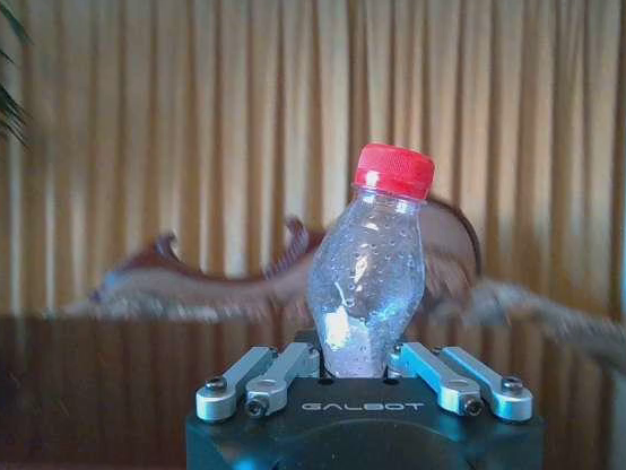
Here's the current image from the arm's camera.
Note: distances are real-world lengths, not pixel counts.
Calculate the distance from the spot at pixel 76,17 to the spot at pixel 14,330. Round it.
Answer: 8 feet
How far into the scene is the spot at pixel 14,330, counting from the camera? Round it.
Answer: 2 feet
So how far away from us is the spot at pixel 154,58 in this picture? Round it.
Answer: 8 feet
